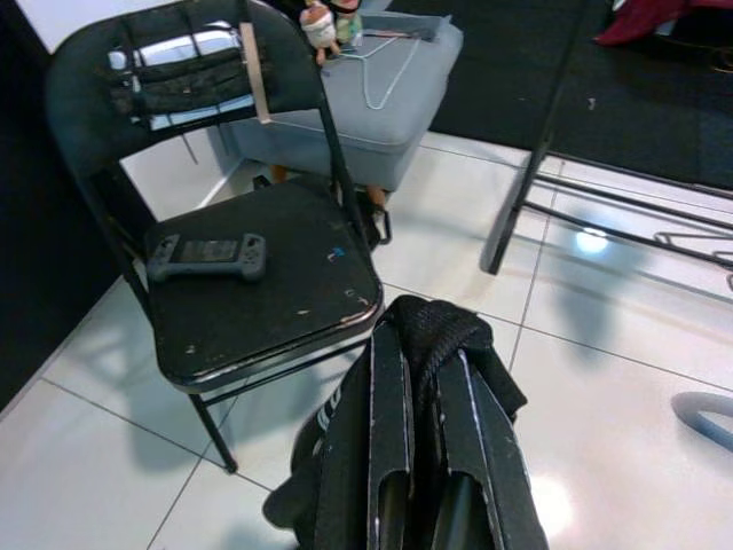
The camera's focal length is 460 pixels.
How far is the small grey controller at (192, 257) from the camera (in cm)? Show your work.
Real size ≈ 19.5 cm
Edges: (151, 257), (265, 257)
Apparent size = 265 - 151 = 114 px
Distance = focal length * real size / apparent size = 460 * 19.5 / 114 = 78.7 cm
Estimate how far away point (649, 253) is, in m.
1.152
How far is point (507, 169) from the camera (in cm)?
132.9
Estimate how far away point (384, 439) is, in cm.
7.2
